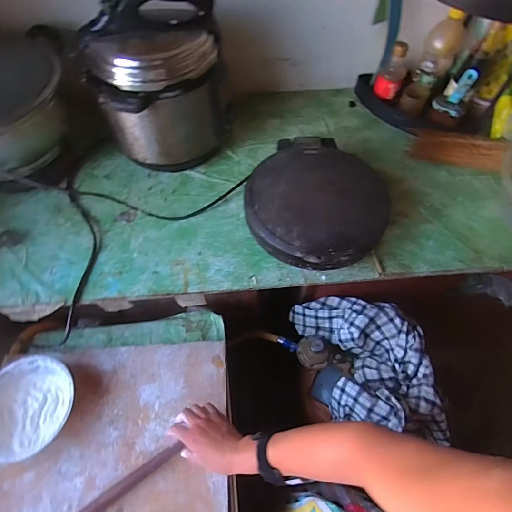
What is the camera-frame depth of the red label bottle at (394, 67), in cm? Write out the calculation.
Edge pixels: (407, 44), (378, 97)
Actual size across the view: about 15.2 cm
Apparent size = sqrt((407 - 378)^2 + (97 - 44)^2) = 60 px
Focal length: about 350 px
Depth = focal length * actual size / apparent size = 350 * 15.2 / 60 = 88.7 cm
